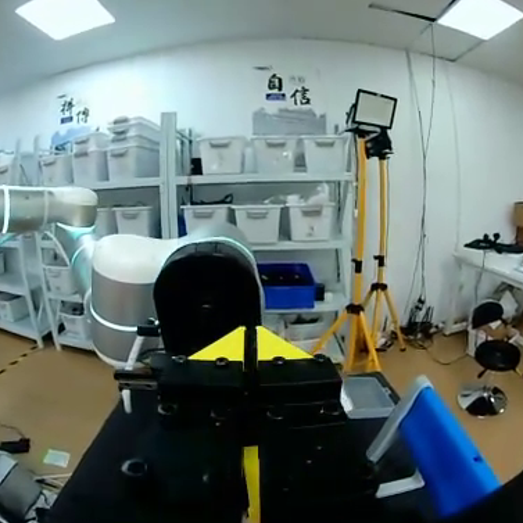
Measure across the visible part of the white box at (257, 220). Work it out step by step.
Physical size ≈ 22.5 cm
Endpoints: (257, 204), (257, 242)
Size in pixels = 242 - 204 = 38 px
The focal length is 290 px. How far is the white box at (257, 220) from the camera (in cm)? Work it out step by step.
Distance from the camera = focal length · physical size / size in pixels = 290 · 22.5 / 38 = 171.7 cm
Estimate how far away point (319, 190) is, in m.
1.585
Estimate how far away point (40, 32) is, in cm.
148.0
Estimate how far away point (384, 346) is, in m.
2.052
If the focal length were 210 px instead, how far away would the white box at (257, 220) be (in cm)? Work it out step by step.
Distance from the camera = focal length · physical size / size in pixels = 210 · 22.5 / 38 = 124.3 cm
